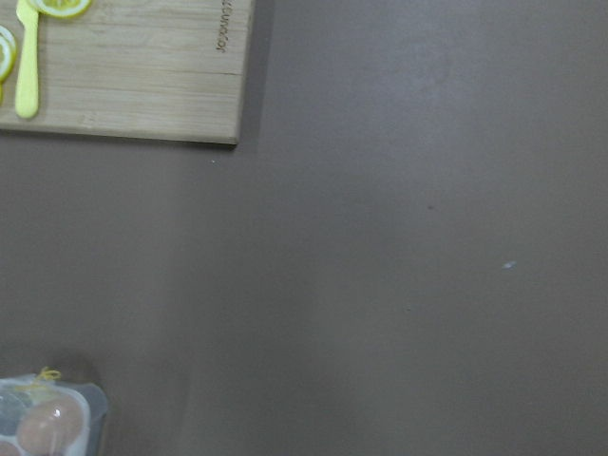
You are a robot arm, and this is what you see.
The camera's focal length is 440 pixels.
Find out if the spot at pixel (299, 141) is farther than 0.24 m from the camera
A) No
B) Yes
B
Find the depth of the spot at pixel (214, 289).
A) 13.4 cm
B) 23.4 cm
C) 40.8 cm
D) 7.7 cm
C
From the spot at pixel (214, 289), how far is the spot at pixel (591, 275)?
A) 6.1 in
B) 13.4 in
B
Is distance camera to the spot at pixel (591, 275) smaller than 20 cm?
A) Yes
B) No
B
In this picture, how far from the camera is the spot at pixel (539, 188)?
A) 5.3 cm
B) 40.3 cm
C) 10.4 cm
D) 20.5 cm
B
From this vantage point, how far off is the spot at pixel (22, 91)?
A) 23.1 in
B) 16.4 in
B
